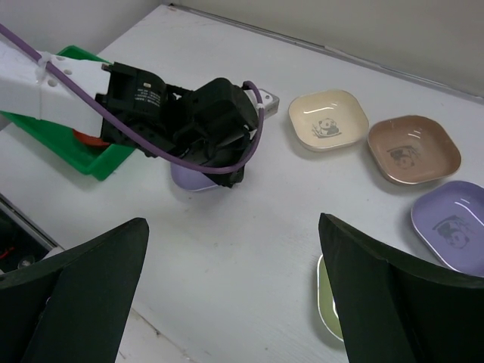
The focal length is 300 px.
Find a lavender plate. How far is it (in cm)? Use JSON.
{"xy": [448, 215], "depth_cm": 49.5}
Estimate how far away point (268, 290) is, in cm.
47.0
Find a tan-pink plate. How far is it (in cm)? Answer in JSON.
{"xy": [414, 151], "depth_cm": 56.5}
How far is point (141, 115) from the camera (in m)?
0.304
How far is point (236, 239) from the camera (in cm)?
51.8
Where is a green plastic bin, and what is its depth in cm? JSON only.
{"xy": [94, 162], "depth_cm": 56.2}
